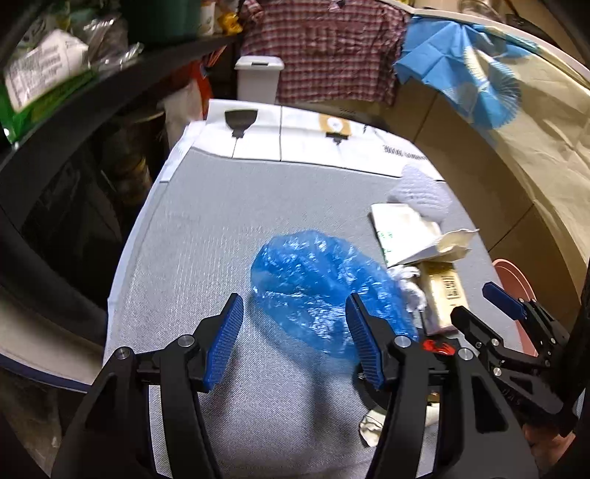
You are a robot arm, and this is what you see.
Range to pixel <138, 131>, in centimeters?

~36 cm

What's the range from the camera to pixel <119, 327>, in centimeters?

~13 cm

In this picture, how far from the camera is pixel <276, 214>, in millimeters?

~240 mm

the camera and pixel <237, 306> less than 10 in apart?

yep

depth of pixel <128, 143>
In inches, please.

~14 in

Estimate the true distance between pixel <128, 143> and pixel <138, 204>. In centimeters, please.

~15 cm

